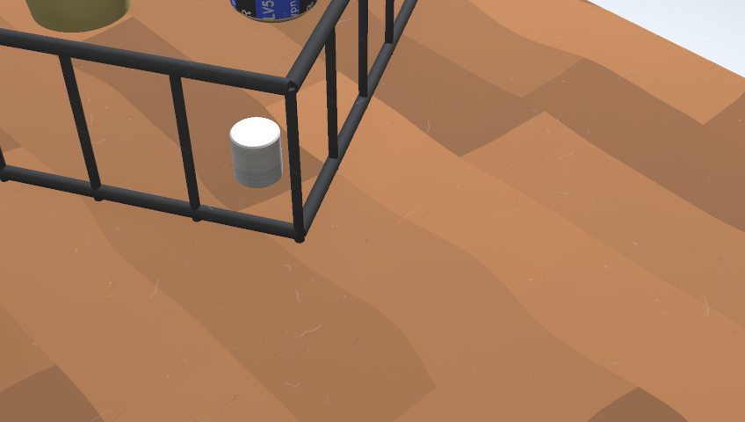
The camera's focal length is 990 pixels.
the cylinder at pixel (256,152) camera distance ... 460 mm
camera-to-pixel (43,177) distance ... 469 mm
lens-to-pixel (502,279) distance ... 434 mm
pixel (474,353) or pixel (468,99) in front ... Pixel (474,353)
more distant of pixel (180,249) / pixel (191,57) ... Pixel (191,57)
real distance pixel (191,57) to pixel (279,79) ... 180 mm
line length pixel (180,249) to the cylinder at pixel (256,152) ... 57 mm
